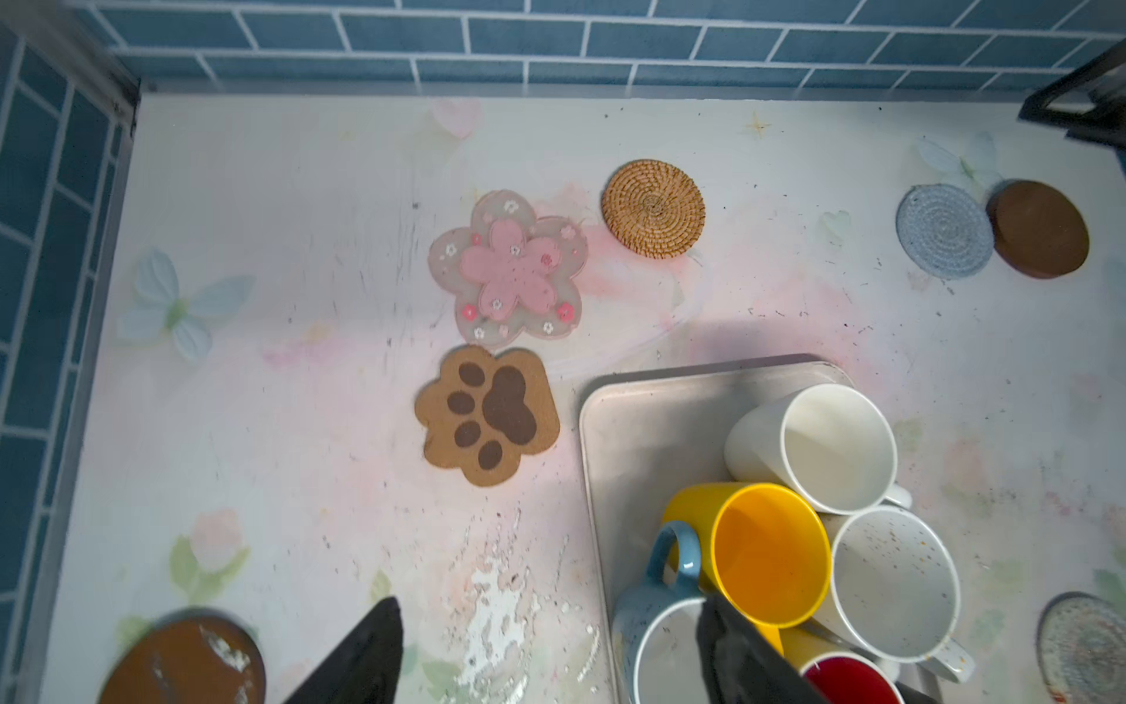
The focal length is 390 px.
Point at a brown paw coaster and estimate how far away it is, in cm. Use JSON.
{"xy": [487, 414], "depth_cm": 35.3}
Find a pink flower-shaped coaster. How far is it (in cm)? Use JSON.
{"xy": [506, 262], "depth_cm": 38.6}
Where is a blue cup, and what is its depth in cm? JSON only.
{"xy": [658, 609], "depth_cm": 23.4}
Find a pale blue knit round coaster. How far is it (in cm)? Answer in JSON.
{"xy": [944, 228], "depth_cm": 44.0}
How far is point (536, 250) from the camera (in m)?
0.392
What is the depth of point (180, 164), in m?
0.378
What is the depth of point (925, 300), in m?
0.426
